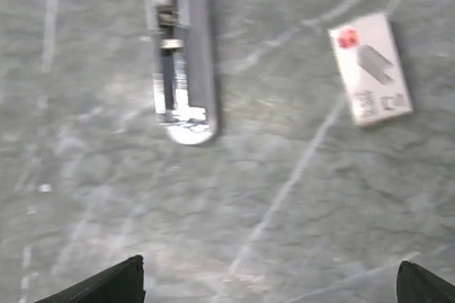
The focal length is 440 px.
> Looking at the picture, what's the actual width of the small box located at 364,46?
1) 1.4 cm
2) 3.1 cm
2
> How long do you think the small box located at 364,46 is?
1) 2.9 cm
2) 5.5 cm
2
